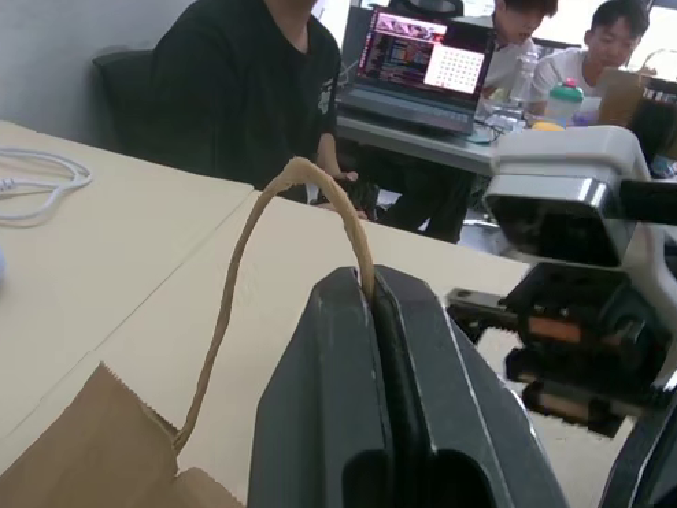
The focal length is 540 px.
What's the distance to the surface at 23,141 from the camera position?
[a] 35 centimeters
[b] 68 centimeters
b
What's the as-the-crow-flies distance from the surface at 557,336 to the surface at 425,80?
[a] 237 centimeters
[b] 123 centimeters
b
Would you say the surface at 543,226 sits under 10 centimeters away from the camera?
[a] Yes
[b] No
b
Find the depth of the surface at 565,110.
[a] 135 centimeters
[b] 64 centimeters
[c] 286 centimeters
a
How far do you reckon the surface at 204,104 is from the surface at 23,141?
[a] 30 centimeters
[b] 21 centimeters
a
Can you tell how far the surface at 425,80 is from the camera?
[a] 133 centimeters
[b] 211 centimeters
a
